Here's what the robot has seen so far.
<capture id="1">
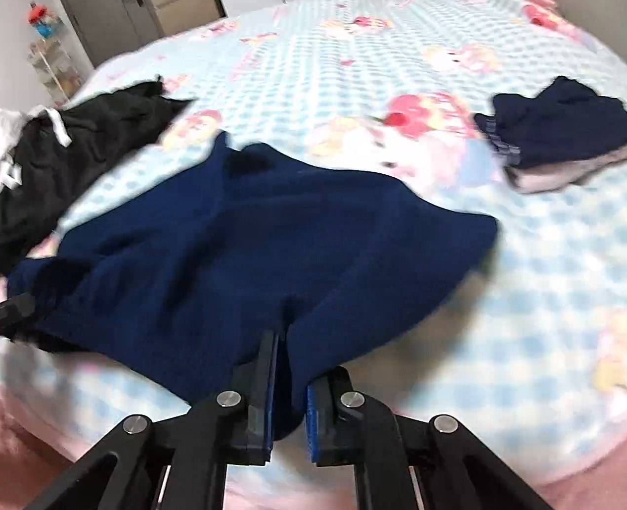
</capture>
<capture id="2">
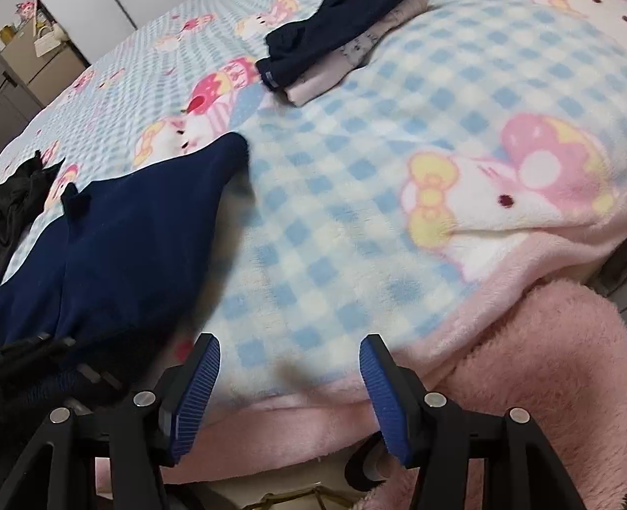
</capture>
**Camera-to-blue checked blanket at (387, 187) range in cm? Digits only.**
17.2

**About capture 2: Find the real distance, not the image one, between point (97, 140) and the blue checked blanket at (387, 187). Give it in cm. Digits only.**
52.5

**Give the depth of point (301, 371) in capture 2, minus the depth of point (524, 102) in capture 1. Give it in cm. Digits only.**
-10.3

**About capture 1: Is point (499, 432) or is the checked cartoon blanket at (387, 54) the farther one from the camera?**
checked cartoon blanket at (387, 54)

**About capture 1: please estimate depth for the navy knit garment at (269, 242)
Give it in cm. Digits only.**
18.6

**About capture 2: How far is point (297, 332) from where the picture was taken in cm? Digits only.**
15.6

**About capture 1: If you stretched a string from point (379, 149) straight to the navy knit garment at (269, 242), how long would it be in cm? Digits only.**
18.3

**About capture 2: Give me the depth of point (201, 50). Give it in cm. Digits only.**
47.1

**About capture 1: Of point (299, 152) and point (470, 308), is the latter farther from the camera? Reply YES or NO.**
NO

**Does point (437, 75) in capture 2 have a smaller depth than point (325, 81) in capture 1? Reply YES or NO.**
YES

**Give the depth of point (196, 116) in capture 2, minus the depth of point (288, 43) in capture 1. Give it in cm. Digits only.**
-31.0

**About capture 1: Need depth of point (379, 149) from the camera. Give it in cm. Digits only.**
30.3

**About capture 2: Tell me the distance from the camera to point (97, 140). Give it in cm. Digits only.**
42.0

